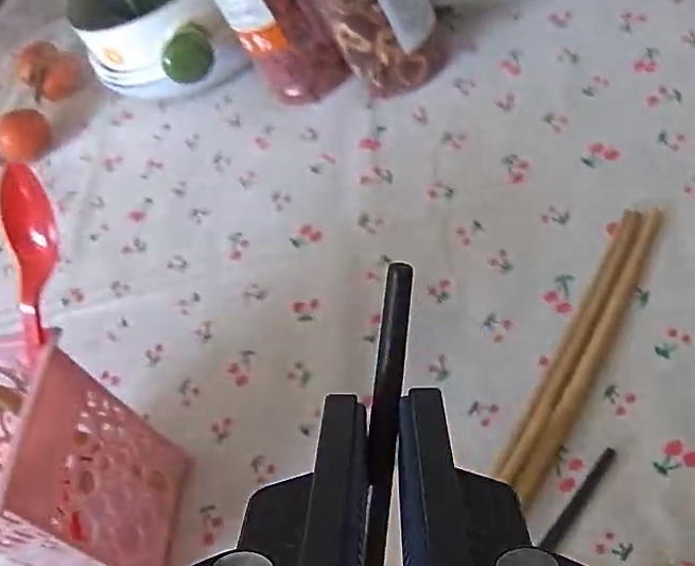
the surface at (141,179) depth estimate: 0.49 meters
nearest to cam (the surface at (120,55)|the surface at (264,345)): the surface at (264,345)
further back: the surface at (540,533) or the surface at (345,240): the surface at (345,240)
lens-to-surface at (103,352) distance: 0.41 meters
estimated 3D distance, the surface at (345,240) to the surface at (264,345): 0.07 meters
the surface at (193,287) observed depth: 0.42 meters
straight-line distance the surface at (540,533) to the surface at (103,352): 0.26 meters
